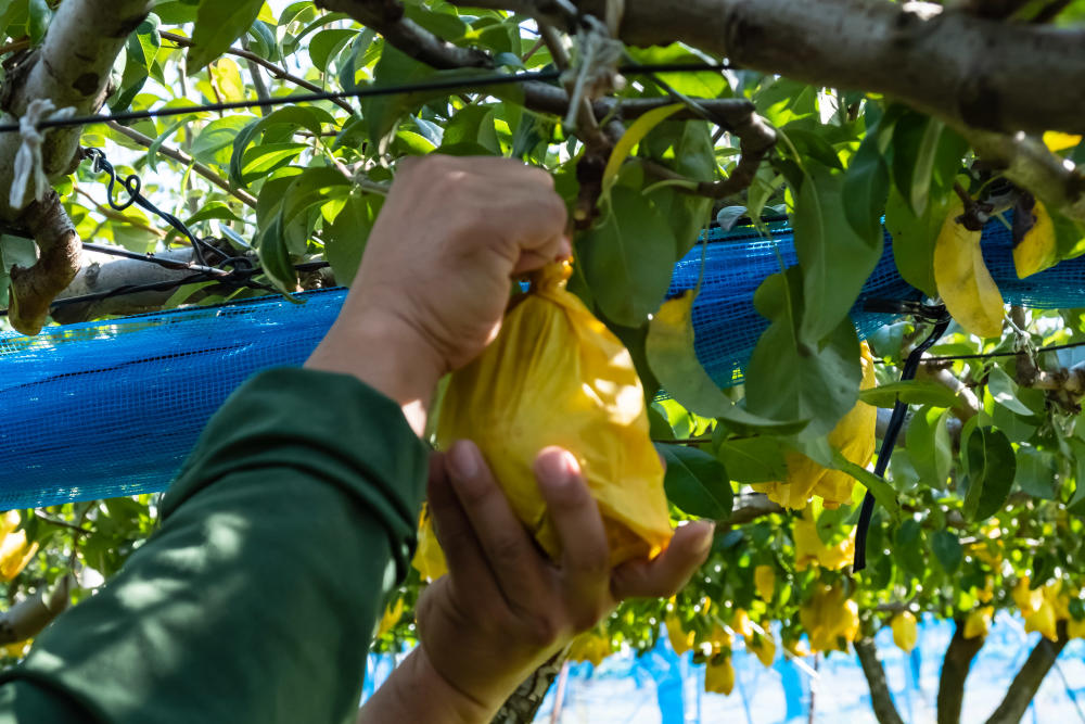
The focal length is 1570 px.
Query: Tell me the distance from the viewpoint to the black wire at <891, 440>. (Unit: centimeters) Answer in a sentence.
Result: The depth of the black wire at <891, 440> is 134.3 cm.
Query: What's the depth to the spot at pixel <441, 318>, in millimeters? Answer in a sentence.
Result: The spot at pixel <441, 318> lies at roughly 761 mm from the camera.
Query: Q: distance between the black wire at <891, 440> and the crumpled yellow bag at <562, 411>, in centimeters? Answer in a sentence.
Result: The estimated distance from the crumpled yellow bag at <562, 411> to the black wire at <891, 440> is 63.8 cm.
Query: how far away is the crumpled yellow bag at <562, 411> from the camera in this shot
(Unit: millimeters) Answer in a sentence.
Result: From the viewpoint of this photo, the crumpled yellow bag at <562, 411> is 775 mm away.
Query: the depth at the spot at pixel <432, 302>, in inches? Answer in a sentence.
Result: The spot at pixel <432, 302> sits 29.7 in from the camera.
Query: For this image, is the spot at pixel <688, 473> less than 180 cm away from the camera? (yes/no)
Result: yes
